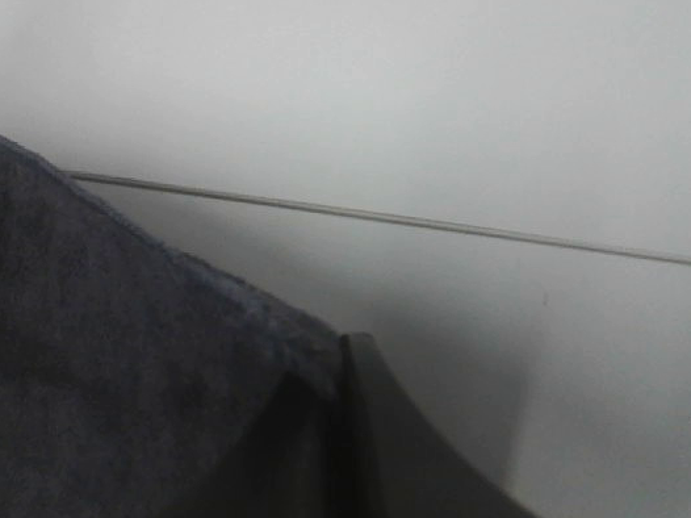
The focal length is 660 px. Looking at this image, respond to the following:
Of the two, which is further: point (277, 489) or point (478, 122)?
point (478, 122)

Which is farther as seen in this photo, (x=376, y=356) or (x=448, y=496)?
(x=376, y=356)

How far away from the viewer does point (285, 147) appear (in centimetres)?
22.7

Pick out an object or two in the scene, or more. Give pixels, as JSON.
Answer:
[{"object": "towel", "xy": [70, 381]}]

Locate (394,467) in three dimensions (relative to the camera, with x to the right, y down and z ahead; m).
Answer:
(0.006, 0.024, 0.078)

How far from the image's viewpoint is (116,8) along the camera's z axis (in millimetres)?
275

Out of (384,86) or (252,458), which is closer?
(252,458)

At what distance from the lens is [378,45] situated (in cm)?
22.9

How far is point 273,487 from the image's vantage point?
0.241ft

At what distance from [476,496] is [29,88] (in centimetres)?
26.9

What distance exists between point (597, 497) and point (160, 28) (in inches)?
8.89

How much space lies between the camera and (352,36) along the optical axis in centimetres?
23.4

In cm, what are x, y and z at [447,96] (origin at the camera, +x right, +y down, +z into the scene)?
(3.4, -5.4, 21.5)

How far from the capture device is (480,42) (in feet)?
0.713

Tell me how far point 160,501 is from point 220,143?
120mm

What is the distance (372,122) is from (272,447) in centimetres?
15.6

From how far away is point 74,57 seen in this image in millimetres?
273

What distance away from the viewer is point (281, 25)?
24.5 cm
